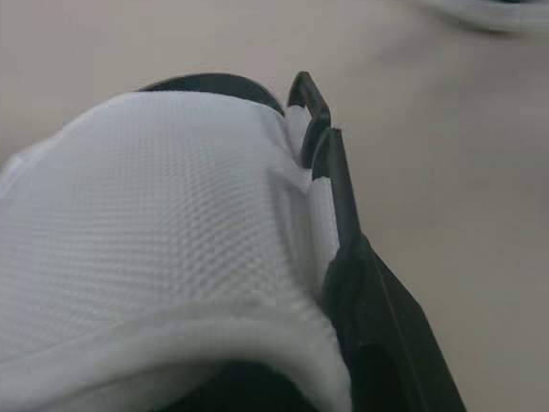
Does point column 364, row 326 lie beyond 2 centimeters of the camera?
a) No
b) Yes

b

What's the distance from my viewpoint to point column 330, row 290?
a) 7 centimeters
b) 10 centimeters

a

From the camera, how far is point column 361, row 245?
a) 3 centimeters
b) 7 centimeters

b

